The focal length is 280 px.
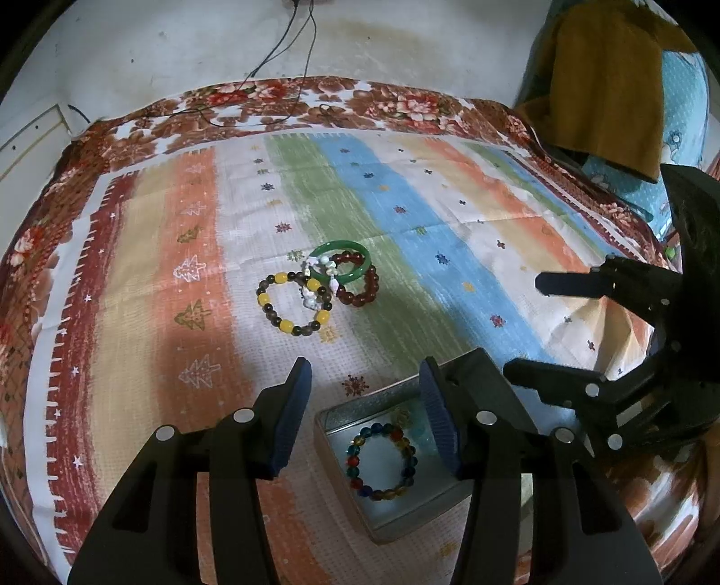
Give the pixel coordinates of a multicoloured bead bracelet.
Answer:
(382,462)

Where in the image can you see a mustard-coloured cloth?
(604,77)

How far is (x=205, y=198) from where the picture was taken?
0.373 metres

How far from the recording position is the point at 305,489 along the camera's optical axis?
0.559 ft

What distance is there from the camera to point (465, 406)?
0.258ft

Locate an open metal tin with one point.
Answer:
[342,418]

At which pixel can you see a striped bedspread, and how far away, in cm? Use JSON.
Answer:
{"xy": [405, 216], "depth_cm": 42.4}

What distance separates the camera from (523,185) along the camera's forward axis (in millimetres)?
664

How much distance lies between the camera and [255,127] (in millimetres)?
579

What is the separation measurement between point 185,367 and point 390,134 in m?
0.737

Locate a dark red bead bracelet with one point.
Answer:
[360,284]

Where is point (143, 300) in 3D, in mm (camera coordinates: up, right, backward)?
(-3, -256, -245)

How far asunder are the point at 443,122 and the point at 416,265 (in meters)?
0.827

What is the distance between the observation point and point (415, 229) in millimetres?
406

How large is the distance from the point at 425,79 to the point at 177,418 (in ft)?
4.429

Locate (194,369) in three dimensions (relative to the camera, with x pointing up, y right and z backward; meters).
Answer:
(-0.066, -0.156, -0.214)

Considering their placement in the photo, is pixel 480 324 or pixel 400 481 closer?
pixel 400 481

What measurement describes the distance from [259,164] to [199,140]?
242 mm

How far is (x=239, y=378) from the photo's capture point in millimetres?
219

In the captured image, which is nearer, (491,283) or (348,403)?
(348,403)

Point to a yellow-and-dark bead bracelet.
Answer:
[295,301]

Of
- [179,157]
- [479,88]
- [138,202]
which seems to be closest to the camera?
[138,202]

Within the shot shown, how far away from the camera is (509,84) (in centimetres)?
99.7
